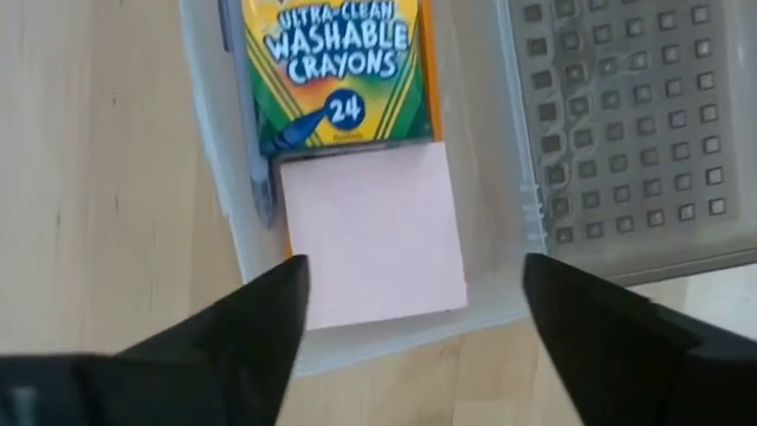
(1) Work out how much the end effector should move sideways and vertically to point at the blue pen located at (254, 178). (Unit: mm)
Solution: 67 millimeters left and 9 millimeters up in the end effector's frame.
(2) Is the blue pen located at (254, 178) beyond where the jaws end up after a 200 millimeters advance along their pointing direction? True or false?
Solution: False.
